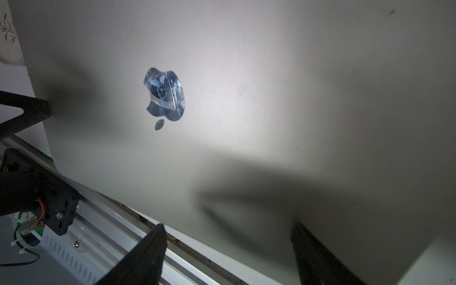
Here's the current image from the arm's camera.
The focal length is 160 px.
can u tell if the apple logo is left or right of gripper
Left, I think.

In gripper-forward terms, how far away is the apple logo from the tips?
About 4.1 centimeters.

